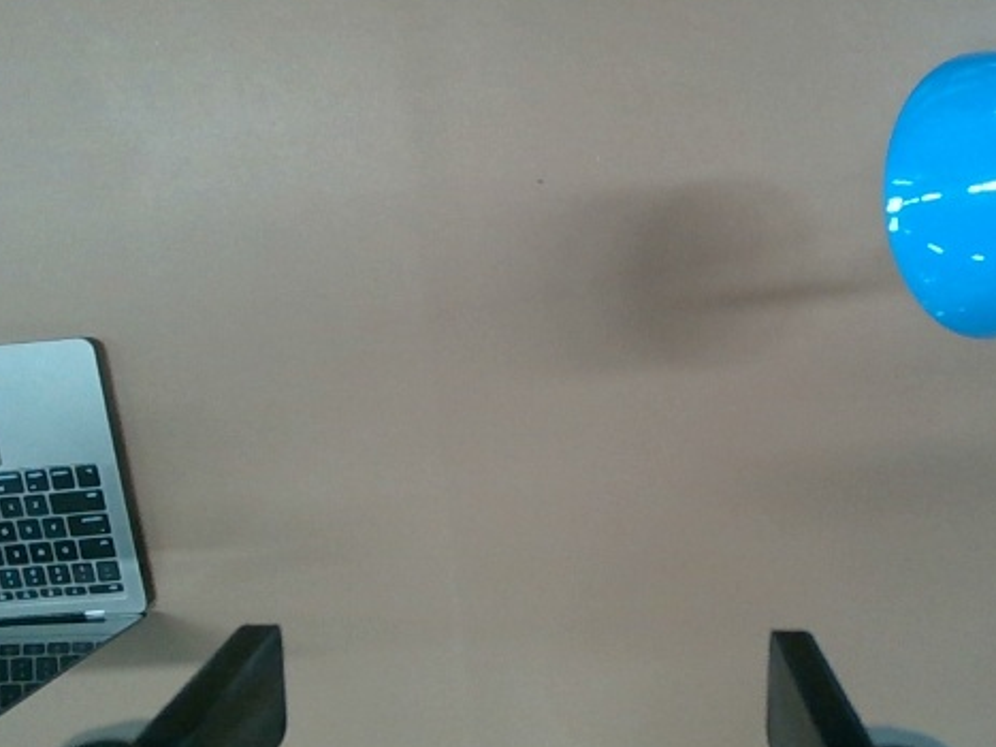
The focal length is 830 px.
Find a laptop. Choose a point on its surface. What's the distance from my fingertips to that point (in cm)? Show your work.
Where the fingertips would meet: at (533, 647), depth ≈ 16.4 cm
Laptop: at (20, 536), depth ≈ 60.6 cm
Forward = object depth - fingertip depth = 60.6 - 16.4 = 44.2 cm
Right of the fingertips ≈ -41.0 cm
Down from the fingertips ≈ 8.1 cm
Distance = sqrt(forward^2 + right^2 + down^2) = sqrt(44.2^2 + (-41.0)^2 + 8.1^2) = 60.8 cm
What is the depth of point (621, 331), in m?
0.574
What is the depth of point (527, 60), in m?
0.542
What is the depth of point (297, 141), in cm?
55.6
